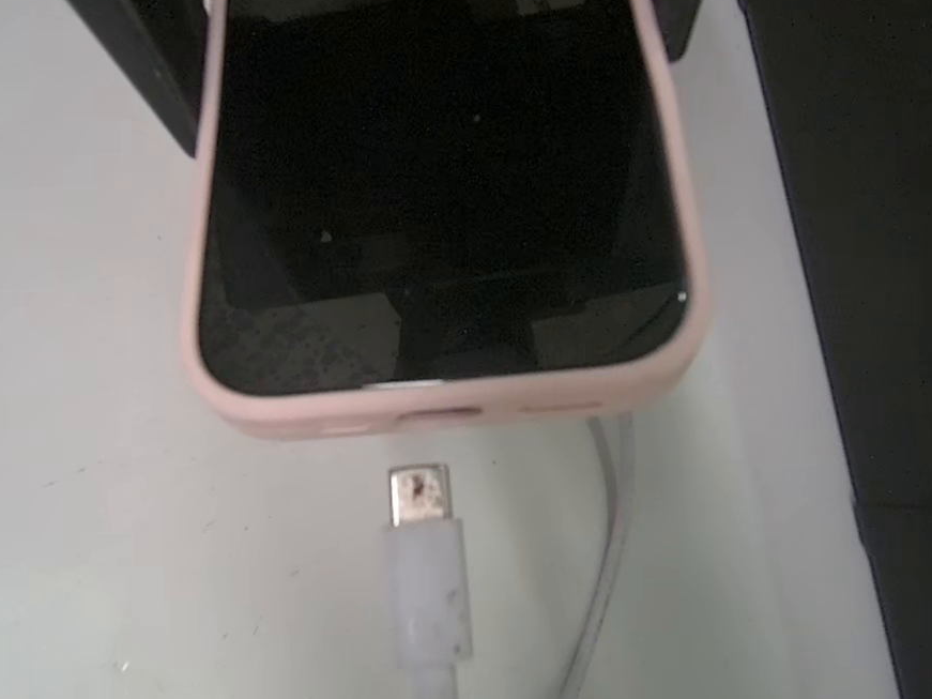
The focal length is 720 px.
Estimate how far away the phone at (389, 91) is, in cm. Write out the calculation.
Physical size ≈ 6.5 cm
Edges: (204, 91), (673, 91)
Size in the image = 673 − 204 = 469 px
Distance = focal length × physical size / size in the image = 720 × 6.5 / 469 = 10.0 cm
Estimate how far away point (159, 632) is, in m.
0.173
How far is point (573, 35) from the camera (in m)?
0.098
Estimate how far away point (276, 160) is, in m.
0.099
